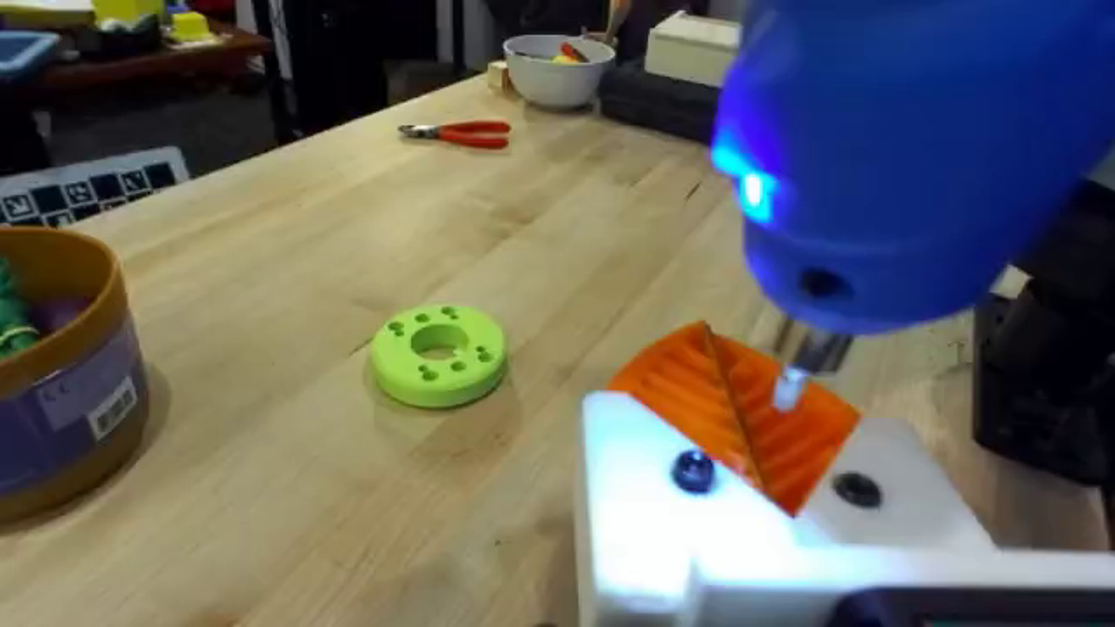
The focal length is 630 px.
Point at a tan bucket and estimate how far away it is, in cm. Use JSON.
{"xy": [51, 384], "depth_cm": 28.4}
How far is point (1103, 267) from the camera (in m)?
0.358
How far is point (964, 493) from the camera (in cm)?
37.1
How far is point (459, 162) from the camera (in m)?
0.712
